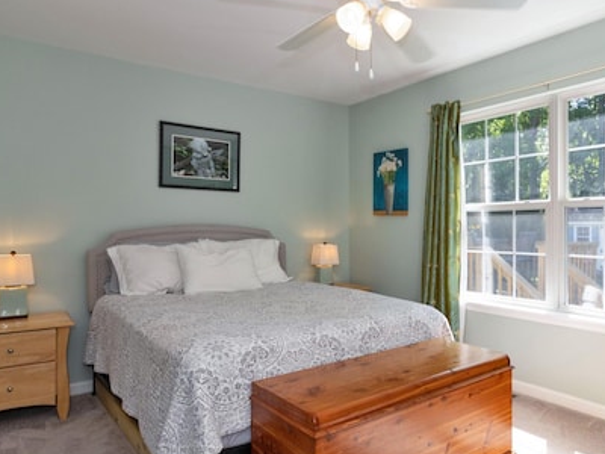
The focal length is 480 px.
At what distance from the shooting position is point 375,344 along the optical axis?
2.35m

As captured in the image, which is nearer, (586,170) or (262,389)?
(262,389)

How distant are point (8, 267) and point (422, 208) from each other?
3.04 meters

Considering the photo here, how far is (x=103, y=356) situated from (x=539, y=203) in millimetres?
3084

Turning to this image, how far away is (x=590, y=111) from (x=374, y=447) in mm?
2583

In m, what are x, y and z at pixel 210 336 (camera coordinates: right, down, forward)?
(-0.38, 0.47, 2.08)

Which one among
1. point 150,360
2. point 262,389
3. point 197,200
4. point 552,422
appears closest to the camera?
point 262,389

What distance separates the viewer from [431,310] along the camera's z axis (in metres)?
2.68

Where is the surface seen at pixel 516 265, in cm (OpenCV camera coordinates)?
(161, 29, 341)

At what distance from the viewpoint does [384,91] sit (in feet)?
14.7

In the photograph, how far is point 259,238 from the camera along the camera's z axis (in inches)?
172

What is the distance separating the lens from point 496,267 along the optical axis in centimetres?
356

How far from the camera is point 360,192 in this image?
483cm

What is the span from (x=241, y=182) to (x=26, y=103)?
5.43 ft

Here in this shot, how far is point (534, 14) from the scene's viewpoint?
2767 mm

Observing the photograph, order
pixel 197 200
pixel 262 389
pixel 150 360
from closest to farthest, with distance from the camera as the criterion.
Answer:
pixel 262 389
pixel 150 360
pixel 197 200

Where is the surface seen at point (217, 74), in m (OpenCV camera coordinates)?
(-0.70, -1.29, 4.19)

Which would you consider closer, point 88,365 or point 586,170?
point 586,170

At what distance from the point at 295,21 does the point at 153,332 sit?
203 cm

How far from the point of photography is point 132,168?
155 inches

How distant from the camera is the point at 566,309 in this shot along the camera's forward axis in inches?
120

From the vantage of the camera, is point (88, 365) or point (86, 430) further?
point (88, 365)

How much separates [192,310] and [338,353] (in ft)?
3.05
